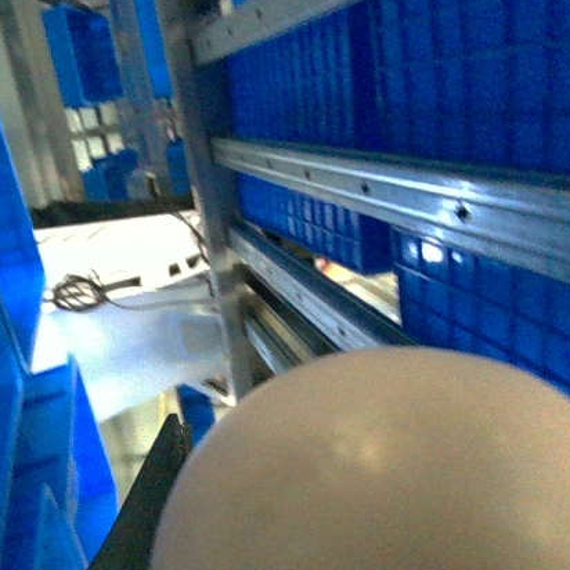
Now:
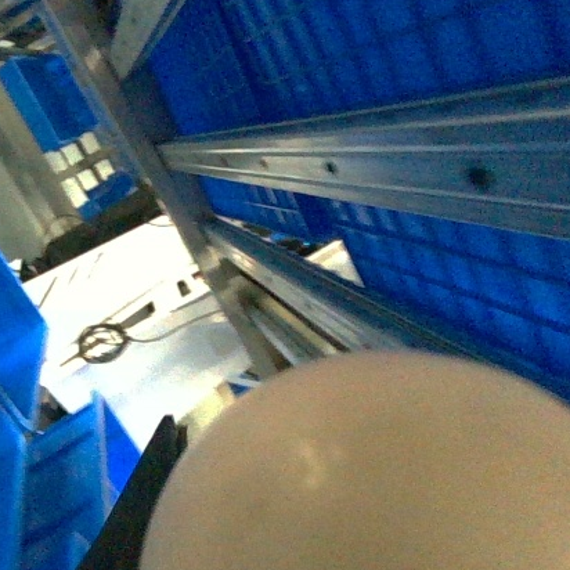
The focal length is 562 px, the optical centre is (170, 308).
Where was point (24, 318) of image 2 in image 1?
[26, 264]
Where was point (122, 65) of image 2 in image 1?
[210, 52]
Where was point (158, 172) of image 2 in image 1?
[204, 163]
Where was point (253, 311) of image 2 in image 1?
[249, 321]
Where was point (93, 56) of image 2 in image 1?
[176, 32]
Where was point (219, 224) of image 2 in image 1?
[246, 230]
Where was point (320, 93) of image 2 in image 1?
[442, 140]
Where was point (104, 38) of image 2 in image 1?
[189, 18]
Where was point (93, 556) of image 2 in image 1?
on the gripper
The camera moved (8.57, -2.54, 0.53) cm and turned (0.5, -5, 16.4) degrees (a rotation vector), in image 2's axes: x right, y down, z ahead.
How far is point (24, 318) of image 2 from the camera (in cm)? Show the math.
Same point in image 1: (26, 264)
Lens distortion: small
With the camera's turn undone = (26, 264) rotated by (-0.5, 5, -16.4) degrees = (71, 304)
Shift in x = 71 − 24 = 47 px
Pixels from centre = 71 − 170 = -99 px
Depth = (focal length × move right − pixels from centre × move ahead) / shift = (562 × 8.57 − (-99) × 0.53) / 47 = (4816.34 − (-52.47)) / 47 = 4868.81 / 47 = 103.6 cm
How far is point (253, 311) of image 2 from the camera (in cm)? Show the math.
Same point in image 1: (249, 321)
Lens distortion: small
With the camera's turn undone = (249, 321) rotated by (-0.5, 5, -16.4) degrees = (300, 296)
Shift in x = 300 − 253 = 47 px
Pixels from centre = 300 − 170 = 130 px
Depth = (focal length × move right − pixels from centre × move ahead) / shift = (562 × 8.57 − 130 × 0.53) / 47 = (4816.34 − 68.9) / 47 = 4747.44 / 47 = 101.0 cm
